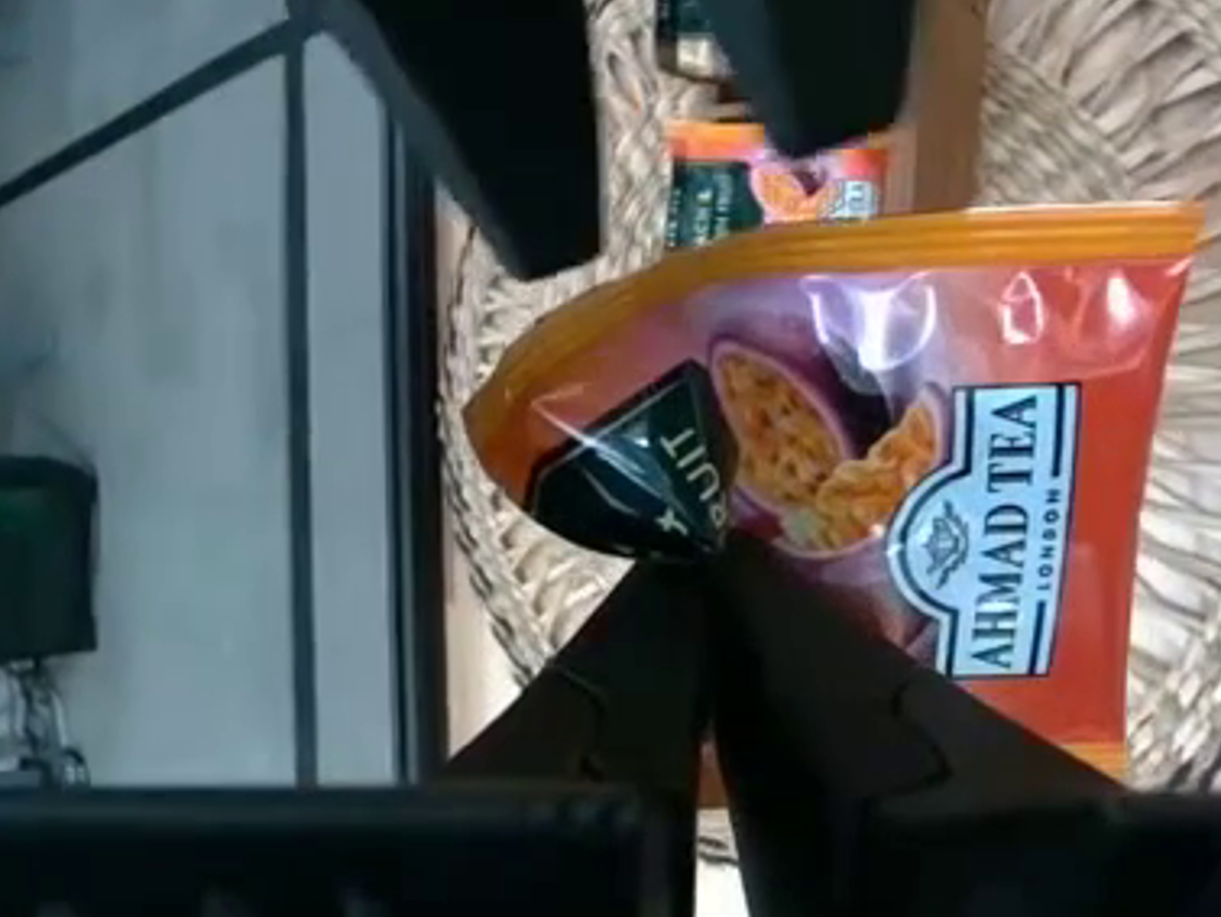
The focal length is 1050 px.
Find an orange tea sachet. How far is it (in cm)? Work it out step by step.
Pixel: (863, 393)
Edge pixels: (479, 396), (1140, 487)
Apparent span = √((1140 - 479)² + (487 - 396)²) = 667 px
Physical span ≈ 6.5 cm
Distance = focal length · physical span / apparent span = 1050 · 6.5 / 667 = 10.2 cm
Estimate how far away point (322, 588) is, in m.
1.948
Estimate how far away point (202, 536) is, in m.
2.212
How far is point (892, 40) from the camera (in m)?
0.072
